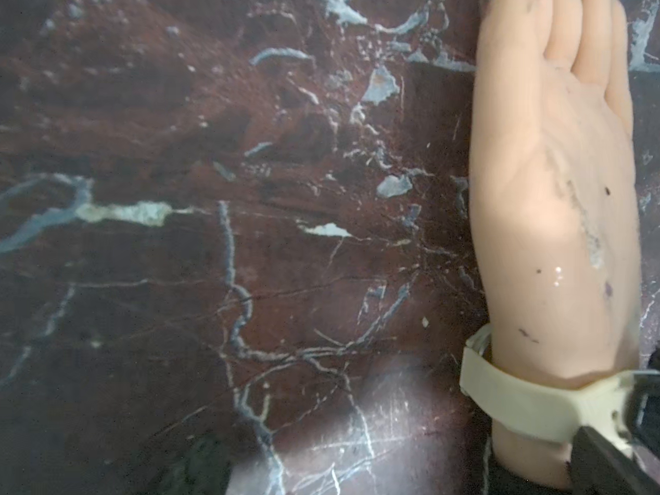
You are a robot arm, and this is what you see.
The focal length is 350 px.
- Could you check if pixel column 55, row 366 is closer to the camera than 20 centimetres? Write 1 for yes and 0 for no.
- 1
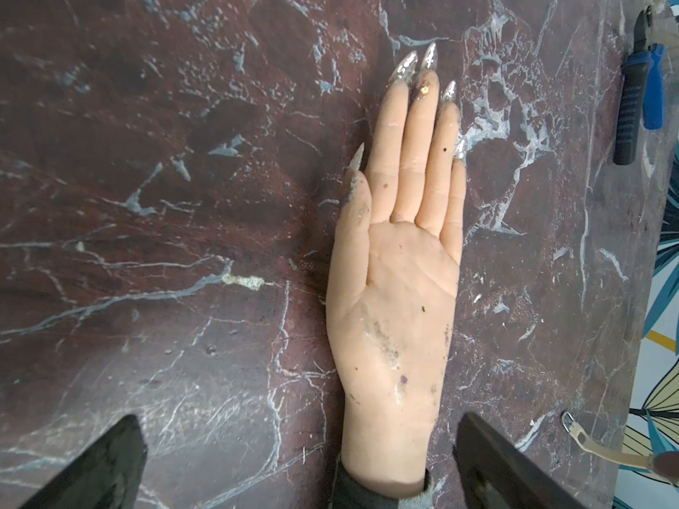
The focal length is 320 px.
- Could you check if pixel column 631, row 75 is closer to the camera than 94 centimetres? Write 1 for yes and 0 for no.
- 1
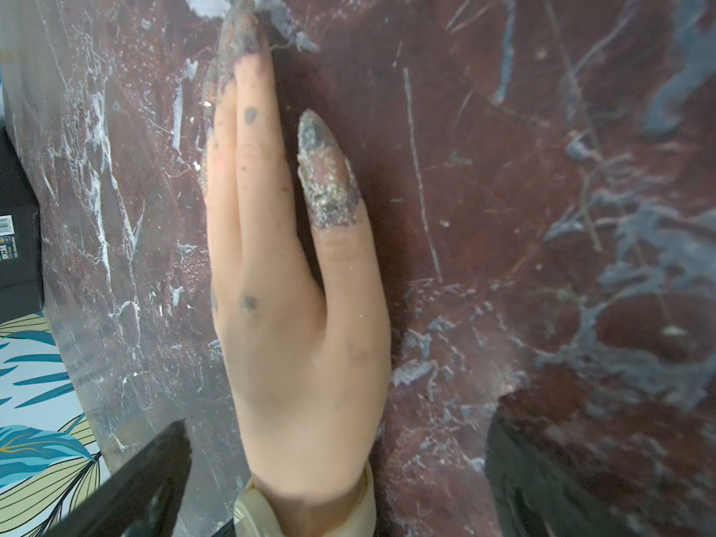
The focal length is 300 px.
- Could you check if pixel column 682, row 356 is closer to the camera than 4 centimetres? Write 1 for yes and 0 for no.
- 0
